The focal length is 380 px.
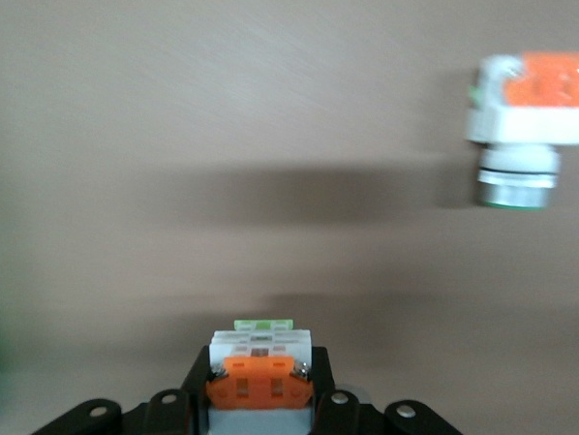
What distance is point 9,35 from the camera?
171 millimetres

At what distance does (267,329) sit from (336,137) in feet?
0.308

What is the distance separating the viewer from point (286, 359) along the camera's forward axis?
5.16 inches

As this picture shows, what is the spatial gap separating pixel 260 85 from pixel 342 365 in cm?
15.7

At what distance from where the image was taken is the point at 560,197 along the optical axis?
0.186 meters

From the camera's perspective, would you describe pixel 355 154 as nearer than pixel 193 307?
Yes

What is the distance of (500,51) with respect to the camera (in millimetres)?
170

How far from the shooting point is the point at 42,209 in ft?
0.631

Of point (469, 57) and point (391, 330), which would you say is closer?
point (469, 57)

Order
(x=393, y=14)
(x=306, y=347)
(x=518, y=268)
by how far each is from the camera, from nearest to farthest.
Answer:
(x=306, y=347), (x=393, y=14), (x=518, y=268)

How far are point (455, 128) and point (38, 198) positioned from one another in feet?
0.691

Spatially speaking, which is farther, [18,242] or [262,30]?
[18,242]

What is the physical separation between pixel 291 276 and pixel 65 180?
126 mm

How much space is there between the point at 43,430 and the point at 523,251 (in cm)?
21.4

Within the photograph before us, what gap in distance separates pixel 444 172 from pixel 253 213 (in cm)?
9.7

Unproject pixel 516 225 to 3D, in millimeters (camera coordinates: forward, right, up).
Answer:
(190, 115, -4)

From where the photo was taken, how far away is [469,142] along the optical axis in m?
0.180

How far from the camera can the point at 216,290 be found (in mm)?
202

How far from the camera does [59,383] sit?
0.720ft

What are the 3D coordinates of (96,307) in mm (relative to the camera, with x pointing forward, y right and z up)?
(206, -108, -50)

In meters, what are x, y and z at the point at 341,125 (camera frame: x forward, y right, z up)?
(0.179, 0.024, 0.043)

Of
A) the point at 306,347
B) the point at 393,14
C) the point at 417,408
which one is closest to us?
the point at 417,408

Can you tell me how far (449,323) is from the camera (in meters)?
0.205
